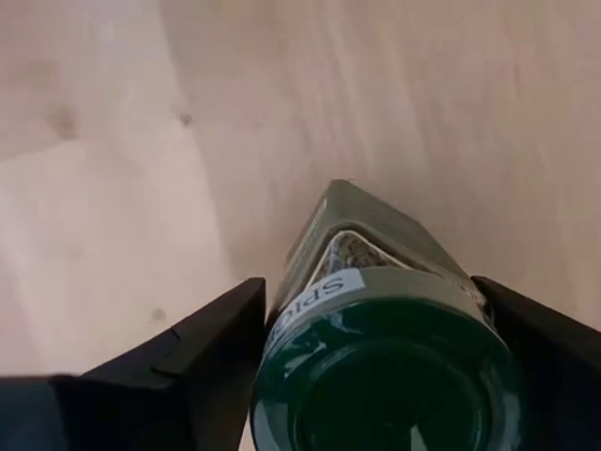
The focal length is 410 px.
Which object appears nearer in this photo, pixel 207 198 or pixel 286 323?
pixel 286 323

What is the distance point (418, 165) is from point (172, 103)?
0.357 ft

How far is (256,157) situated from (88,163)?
73mm

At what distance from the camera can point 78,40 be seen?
7.09 inches

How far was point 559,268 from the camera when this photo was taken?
168mm

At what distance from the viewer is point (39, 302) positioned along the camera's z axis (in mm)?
185

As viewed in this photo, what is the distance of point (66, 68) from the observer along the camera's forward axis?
181 millimetres

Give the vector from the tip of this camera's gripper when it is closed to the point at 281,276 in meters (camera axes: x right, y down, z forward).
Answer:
(-0.027, 0.002, 0.069)

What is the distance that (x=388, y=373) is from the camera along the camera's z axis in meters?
0.061

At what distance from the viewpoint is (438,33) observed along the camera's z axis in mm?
169

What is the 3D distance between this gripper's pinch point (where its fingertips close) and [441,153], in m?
0.091

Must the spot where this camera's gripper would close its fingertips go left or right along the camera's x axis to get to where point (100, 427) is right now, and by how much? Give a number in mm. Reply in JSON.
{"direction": "left", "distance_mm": 38}

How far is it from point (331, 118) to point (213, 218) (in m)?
0.066

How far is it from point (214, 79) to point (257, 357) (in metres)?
0.129

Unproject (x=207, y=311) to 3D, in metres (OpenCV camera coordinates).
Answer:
(-0.019, 0.017, 0.084)

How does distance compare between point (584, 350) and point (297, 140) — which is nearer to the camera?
point (584, 350)

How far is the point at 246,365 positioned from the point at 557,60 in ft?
0.581

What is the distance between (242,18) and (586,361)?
0.569 ft

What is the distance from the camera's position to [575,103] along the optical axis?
16.6 centimetres

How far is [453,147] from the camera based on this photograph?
17.0 centimetres

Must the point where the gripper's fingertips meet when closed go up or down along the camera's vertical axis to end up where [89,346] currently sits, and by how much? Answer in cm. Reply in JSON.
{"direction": "down", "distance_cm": 3.3}

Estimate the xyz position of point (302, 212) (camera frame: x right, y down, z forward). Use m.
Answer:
(0.001, -0.006, 0.176)

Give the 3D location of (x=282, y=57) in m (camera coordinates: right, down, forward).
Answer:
(-0.007, -0.072, 0.174)

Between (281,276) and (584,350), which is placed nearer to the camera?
(584,350)

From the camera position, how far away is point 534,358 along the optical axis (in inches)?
2.80
